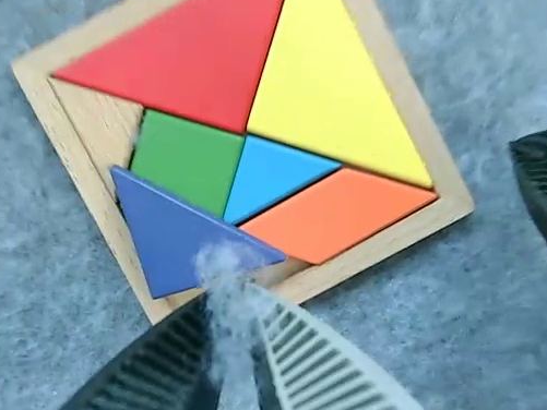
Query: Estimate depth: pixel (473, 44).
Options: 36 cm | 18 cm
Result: 18 cm
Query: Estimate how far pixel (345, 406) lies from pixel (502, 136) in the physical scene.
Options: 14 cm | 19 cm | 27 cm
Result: 14 cm
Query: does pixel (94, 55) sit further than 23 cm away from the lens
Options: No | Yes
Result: No
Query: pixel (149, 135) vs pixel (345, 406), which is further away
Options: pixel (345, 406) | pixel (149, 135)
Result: pixel (149, 135)
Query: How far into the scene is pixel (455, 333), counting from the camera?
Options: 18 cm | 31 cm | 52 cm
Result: 18 cm
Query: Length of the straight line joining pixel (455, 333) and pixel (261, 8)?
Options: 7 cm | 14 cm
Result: 14 cm
